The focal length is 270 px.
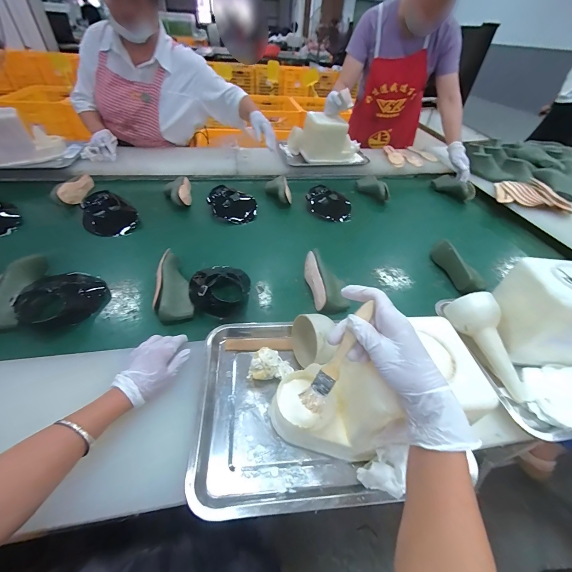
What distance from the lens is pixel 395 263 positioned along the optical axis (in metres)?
0.88

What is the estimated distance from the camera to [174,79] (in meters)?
1.10

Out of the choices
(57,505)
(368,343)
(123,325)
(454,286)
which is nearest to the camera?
(368,343)

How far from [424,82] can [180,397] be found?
1.53 m

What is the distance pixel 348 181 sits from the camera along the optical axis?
1.25 meters

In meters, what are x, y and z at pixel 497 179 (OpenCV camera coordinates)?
(0.875, -0.442, 1.130)

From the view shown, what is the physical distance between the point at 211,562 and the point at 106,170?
130.1cm

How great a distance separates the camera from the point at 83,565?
0.40 meters

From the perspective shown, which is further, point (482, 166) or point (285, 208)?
point (482, 166)

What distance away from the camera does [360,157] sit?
1271 mm

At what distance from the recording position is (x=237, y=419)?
1.374 feet

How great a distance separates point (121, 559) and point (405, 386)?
18.90 inches

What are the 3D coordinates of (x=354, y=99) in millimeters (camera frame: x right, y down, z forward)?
(334, -909, 1331)

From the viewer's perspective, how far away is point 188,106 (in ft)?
3.77

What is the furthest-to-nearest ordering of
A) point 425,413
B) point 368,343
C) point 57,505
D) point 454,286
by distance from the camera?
point 454,286 > point 57,505 > point 368,343 > point 425,413

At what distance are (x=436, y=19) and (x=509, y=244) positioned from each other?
2.950 feet

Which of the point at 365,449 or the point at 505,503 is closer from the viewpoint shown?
the point at 365,449

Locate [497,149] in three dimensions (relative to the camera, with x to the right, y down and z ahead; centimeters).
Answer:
(92.7, -59.9, 119.7)

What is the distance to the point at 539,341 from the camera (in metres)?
0.48

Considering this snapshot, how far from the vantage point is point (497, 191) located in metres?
1.06

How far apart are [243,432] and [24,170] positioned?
4.242 feet

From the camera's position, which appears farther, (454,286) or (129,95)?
(129,95)

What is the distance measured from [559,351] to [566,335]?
0.160 ft
